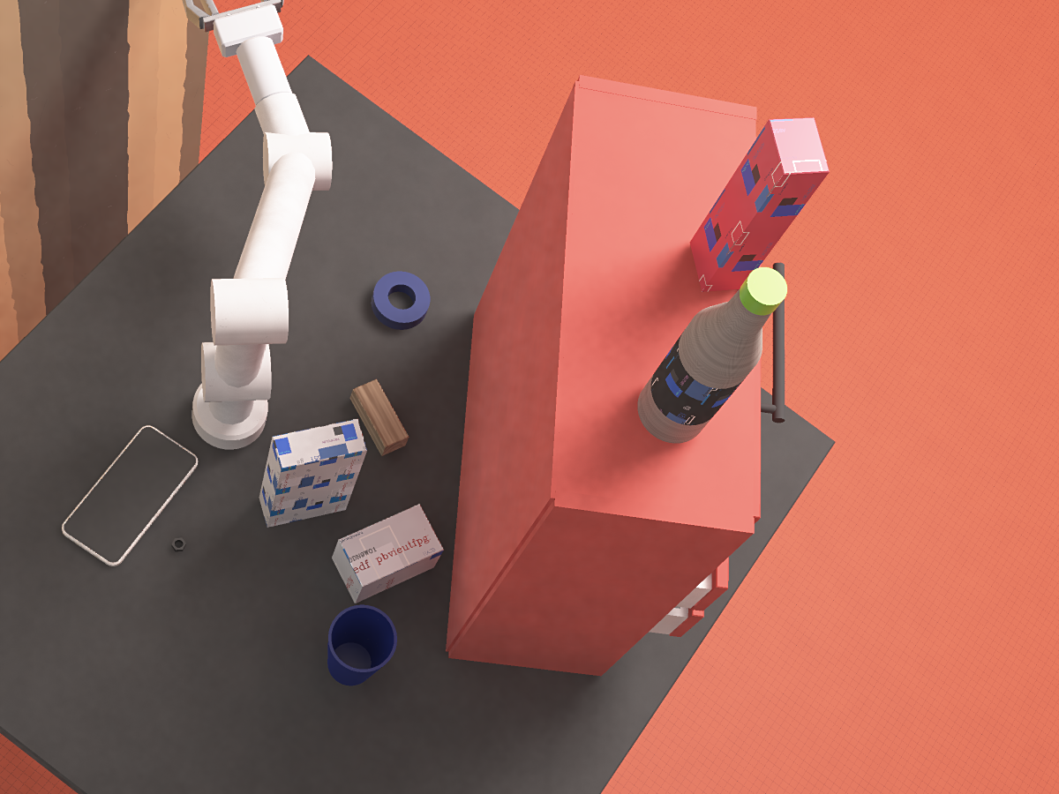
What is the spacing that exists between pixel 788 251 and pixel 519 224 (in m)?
1.587

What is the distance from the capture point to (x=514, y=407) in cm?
157.9

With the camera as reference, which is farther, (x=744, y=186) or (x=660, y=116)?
(x=660, y=116)

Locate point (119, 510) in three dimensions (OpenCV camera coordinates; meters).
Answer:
(-0.429, 0.119, 1.754)

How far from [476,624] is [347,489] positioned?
0.211 m

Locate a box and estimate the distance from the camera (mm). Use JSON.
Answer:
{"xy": [311, 472], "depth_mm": 1667}

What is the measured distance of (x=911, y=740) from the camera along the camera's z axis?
2.871m

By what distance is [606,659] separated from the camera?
5.727 ft

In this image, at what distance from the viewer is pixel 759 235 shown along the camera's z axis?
53.73 inches

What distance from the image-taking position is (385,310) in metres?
1.901

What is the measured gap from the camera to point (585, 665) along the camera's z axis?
1773 mm

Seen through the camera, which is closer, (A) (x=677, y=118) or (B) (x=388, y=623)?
(A) (x=677, y=118)

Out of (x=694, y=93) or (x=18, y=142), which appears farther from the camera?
(x=694, y=93)

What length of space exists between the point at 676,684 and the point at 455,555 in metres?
1.105

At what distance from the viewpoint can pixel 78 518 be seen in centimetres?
174.2

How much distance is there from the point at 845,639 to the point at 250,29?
1.630 m

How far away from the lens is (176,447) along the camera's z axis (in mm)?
1795

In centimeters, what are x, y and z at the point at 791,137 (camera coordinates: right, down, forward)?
(20.1, -19.9, 128.5)
